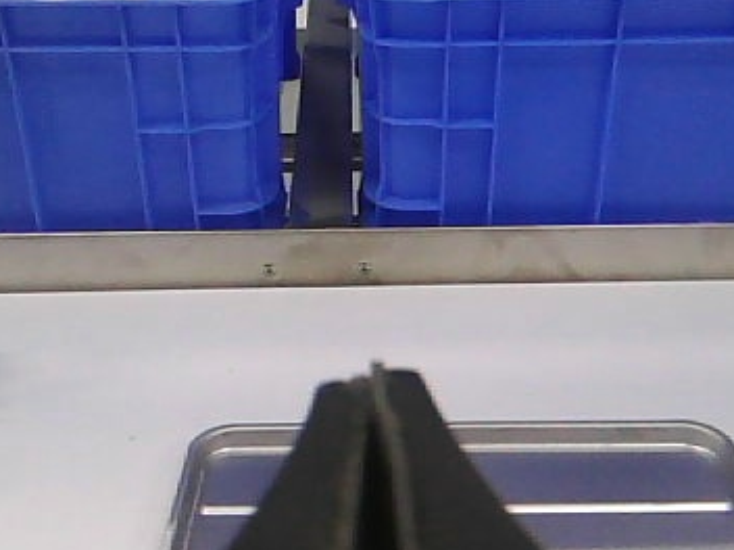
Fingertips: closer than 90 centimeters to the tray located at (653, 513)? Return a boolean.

True

